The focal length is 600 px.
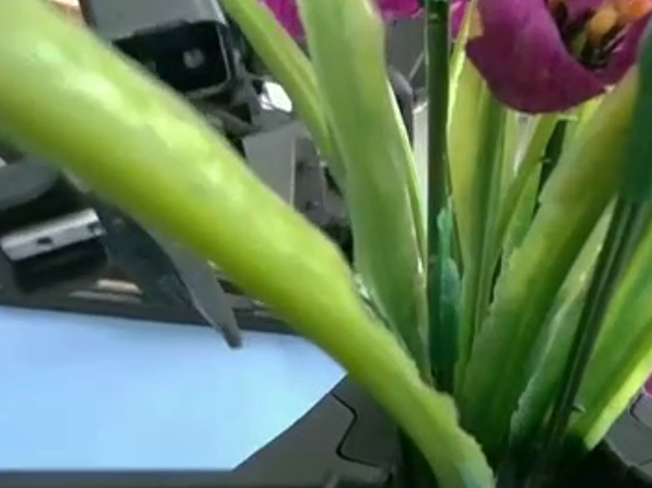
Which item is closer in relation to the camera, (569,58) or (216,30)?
(569,58)

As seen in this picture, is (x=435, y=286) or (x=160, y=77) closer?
(x=435, y=286)

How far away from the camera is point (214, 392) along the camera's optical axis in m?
0.51

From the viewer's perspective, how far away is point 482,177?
0.248 ft

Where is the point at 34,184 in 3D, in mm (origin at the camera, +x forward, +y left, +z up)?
(258, 113, 23)

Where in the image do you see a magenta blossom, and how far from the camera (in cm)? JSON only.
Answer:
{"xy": [573, 0], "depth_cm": 6.4}

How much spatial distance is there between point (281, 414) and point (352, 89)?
1.526 feet

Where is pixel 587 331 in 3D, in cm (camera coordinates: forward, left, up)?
(6.5, -3.0, -1.0)

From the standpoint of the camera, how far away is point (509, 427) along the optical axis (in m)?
0.07

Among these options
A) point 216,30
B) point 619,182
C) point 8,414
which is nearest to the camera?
point 619,182

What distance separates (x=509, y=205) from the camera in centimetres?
7.6

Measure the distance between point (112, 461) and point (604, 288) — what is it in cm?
43.9

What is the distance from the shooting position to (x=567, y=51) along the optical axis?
0.07m

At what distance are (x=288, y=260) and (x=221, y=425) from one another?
0.46m

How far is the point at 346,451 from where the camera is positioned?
6.1 cm

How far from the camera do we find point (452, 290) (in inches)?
2.97

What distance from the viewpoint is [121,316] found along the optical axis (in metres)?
0.57
